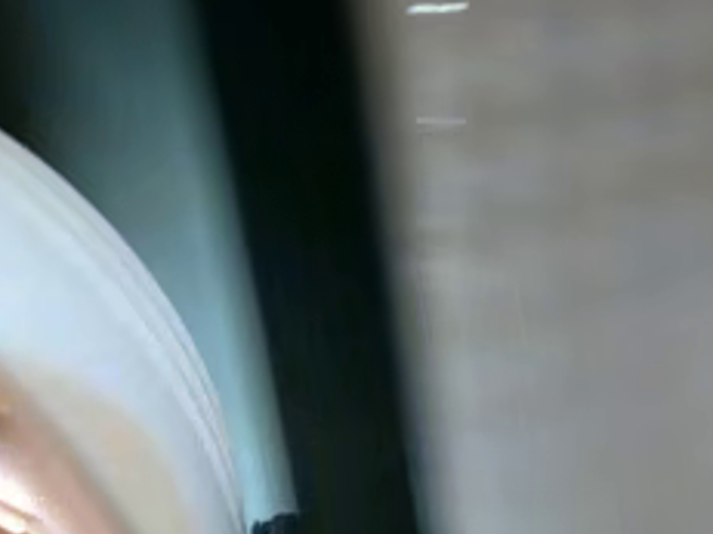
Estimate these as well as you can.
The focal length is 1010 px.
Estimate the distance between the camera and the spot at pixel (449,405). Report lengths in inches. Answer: around 7.0 inches
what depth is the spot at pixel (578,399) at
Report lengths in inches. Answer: around 7.5 inches
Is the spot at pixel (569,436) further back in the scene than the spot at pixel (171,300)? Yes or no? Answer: yes
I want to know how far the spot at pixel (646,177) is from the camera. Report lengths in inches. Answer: around 7.3 inches
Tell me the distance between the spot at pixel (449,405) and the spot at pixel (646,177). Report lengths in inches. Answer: around 2.1 inches
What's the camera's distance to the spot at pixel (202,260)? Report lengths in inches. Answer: around 6.0 inches
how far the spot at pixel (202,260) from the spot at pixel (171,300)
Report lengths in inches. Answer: around 0.3 inches
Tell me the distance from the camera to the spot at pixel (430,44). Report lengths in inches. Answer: around 6.3 inches
